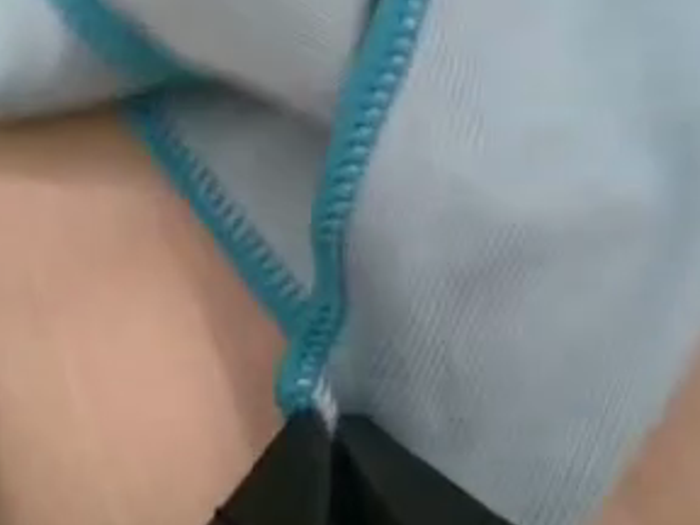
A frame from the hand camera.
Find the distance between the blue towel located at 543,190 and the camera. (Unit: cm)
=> 11 cm.
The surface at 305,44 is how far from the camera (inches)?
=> 4 in.
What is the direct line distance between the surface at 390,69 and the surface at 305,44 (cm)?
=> 1 cm.
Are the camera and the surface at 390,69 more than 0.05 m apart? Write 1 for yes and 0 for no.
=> 1
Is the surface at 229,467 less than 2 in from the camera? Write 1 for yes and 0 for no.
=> 0
